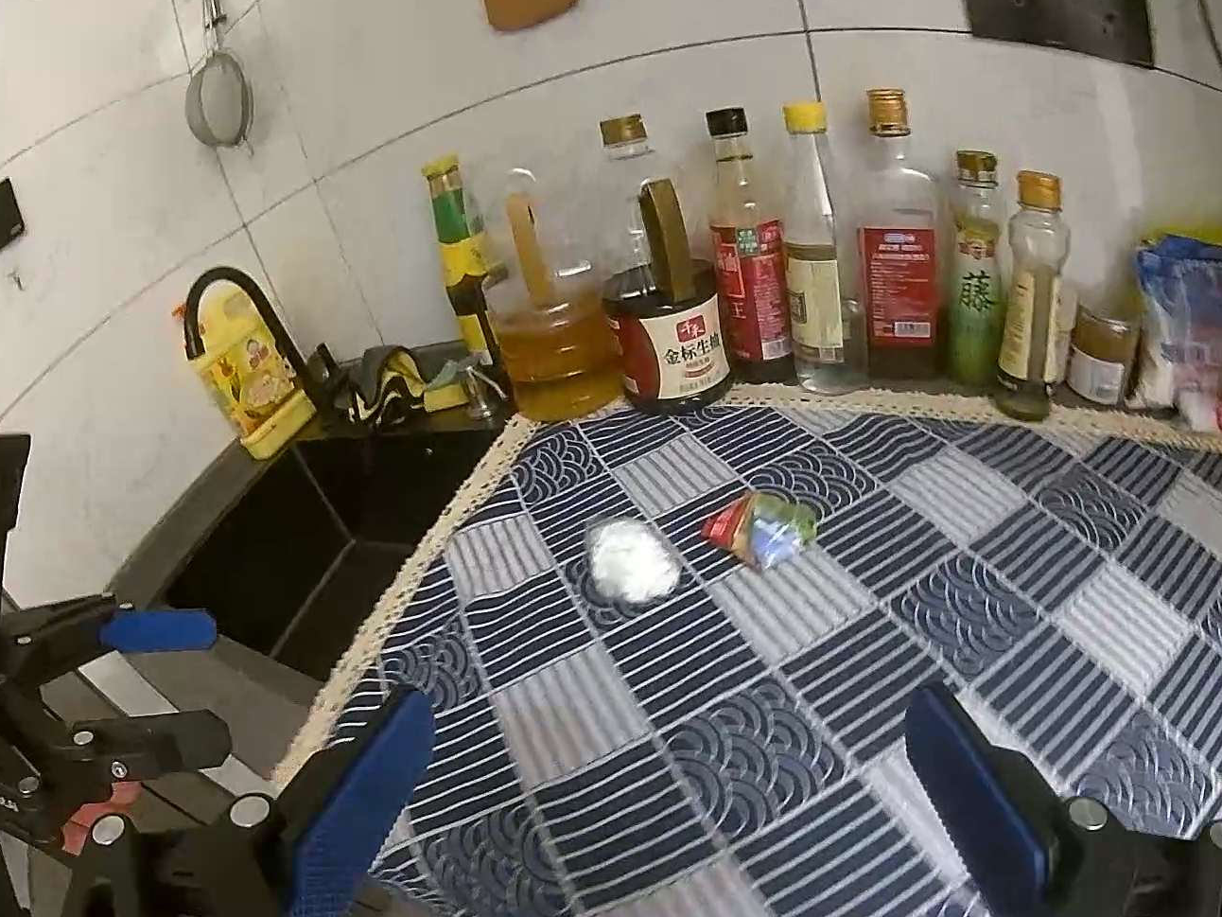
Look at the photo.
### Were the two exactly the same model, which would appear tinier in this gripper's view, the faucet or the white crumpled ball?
The faucet

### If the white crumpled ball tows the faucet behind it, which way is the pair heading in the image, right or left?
Right

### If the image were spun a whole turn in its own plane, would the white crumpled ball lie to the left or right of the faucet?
Right

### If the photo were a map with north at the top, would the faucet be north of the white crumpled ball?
Yes

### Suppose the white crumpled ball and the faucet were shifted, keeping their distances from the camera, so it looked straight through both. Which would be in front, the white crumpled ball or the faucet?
The white crumpled ball

